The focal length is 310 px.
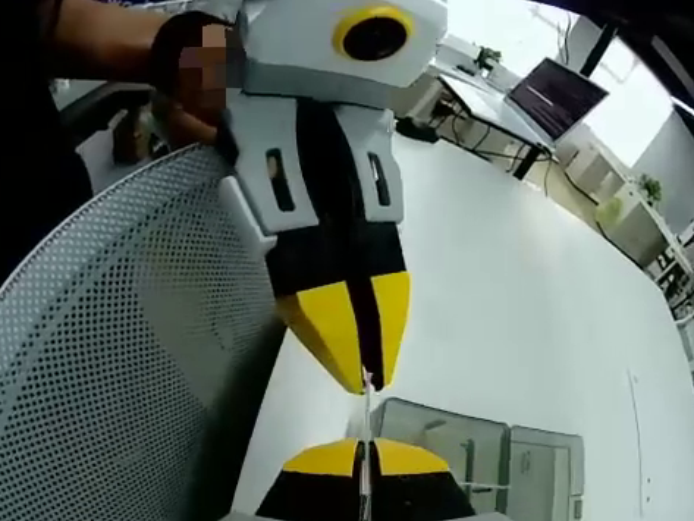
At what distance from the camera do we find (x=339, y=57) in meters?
0.097

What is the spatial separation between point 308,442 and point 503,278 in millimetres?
340

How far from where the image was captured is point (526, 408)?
27.0 centimetres

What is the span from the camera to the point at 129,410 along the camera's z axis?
5.17 inches

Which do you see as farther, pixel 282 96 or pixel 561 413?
pixel 561 413

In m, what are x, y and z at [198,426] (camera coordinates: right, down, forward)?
(-0.110, 0.117, 0.184)

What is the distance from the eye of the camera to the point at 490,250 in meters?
0.435

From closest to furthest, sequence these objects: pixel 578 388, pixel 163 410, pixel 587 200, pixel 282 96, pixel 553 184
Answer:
pixel 282 96 → pixel 163 410 → pixel 578 388 → pixel 553 184 → pixel 587 200

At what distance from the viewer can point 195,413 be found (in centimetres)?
18.2

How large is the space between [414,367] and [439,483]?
0.213m

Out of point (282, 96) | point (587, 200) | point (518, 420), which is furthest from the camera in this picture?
point (587, 200)

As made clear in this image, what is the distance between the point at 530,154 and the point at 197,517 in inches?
43.95

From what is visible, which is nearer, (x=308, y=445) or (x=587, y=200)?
(x=308, y=445)

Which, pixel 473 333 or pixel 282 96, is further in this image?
pixel 473 333

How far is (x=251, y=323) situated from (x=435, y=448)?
0.618 feet

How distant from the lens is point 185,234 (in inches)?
6.55

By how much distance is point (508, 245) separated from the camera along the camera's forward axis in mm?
459

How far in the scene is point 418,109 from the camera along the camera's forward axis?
188.0 centimetres

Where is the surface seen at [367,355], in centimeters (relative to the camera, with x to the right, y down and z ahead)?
(0.8, 3.9, 12.2)

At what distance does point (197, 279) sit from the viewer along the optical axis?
0.182m

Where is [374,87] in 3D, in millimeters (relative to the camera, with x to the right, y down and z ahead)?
(12, -77, 122)

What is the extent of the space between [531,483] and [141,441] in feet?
1.011

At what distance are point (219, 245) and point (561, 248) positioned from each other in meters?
0.625
